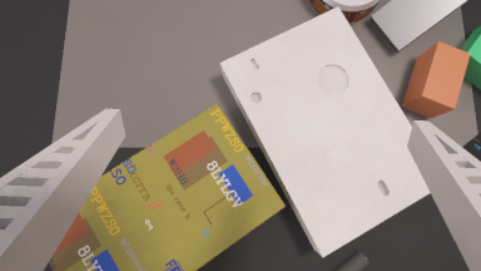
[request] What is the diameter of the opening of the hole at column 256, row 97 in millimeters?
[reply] 11
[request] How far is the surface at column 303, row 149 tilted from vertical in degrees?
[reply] 90
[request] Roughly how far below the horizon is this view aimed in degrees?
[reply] 82
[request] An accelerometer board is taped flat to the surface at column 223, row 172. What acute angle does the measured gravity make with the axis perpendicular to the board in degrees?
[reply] 0
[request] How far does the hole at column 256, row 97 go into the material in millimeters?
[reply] 6
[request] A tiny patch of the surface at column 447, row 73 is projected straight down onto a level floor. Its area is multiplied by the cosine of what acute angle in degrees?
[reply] 0
